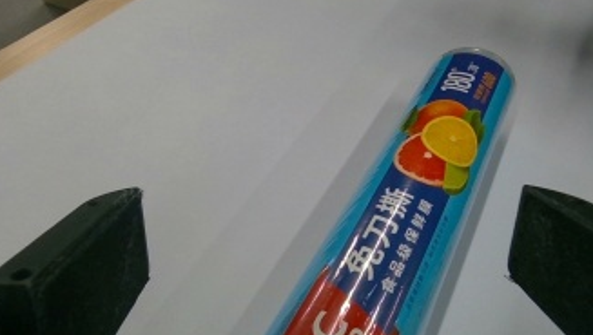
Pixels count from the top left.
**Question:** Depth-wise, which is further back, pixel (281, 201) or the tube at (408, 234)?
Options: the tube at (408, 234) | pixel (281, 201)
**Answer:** pixel (281, 201)

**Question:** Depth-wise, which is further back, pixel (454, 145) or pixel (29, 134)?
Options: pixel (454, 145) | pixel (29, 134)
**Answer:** pixel (29, 134)

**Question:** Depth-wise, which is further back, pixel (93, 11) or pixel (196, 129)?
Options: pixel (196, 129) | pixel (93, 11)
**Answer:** pixel (93, 11)

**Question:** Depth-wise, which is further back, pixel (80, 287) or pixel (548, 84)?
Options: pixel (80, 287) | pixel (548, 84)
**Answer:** pixel (548, 84)

